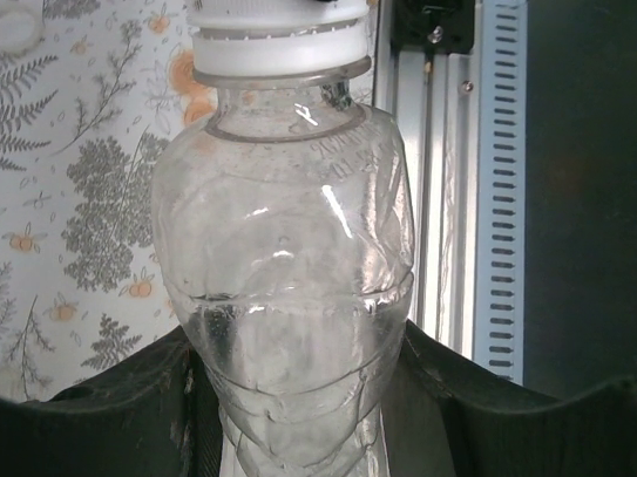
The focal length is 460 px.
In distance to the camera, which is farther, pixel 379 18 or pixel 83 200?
pixel 379 18

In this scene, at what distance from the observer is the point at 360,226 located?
0.268 ft

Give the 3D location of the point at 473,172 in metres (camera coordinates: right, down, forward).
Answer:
(0.127, -0.054, 0.384)

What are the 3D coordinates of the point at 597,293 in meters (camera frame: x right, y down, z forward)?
(0.225, 0.045, 0.377)

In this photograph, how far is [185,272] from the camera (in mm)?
84

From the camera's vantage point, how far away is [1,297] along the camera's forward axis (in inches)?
12.87

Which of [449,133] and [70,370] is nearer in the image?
[70,370]

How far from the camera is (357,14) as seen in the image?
7.7 cm

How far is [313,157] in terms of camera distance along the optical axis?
8.1 centimetres

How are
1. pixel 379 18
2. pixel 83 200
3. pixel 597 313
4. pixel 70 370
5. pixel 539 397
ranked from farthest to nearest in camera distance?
pixel 379 18
pixel 597 313
pixel 83 200
pixel 70 370
pixel 539 397

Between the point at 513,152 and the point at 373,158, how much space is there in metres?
0.34

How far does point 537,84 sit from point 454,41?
3.22 inches

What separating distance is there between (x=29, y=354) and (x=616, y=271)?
1.514 feet

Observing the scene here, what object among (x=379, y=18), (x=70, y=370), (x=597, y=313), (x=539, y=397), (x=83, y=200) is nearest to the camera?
(x=539, y=397)

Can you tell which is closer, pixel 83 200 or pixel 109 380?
pixel 109 380

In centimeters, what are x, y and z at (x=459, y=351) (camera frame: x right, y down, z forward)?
(10.9, 8.7, 35.7)

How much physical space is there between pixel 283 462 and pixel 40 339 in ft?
1.01

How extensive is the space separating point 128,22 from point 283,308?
0.38 metres

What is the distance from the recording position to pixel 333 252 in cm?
8.0

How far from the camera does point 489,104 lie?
0.40 metres

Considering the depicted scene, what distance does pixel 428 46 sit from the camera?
392mm

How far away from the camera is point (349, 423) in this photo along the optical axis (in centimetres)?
8.8
